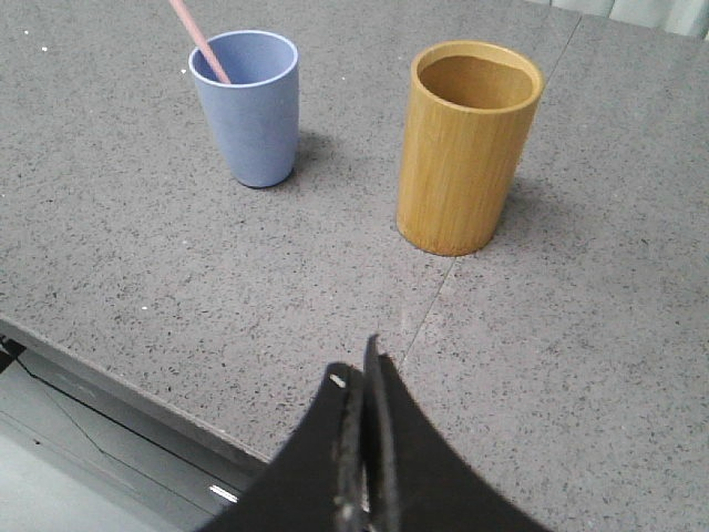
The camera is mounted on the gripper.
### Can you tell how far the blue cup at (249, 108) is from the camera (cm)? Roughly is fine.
Its depth is about 39 cm.

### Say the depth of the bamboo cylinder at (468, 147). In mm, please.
Approximately 335 mm.

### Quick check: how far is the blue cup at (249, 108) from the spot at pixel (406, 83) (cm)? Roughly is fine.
About 24 cm.

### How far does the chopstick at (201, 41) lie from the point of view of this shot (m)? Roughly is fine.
It's about 0.40 m away.

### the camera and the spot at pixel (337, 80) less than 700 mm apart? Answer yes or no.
Yes

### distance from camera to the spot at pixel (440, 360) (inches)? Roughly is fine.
14 in.

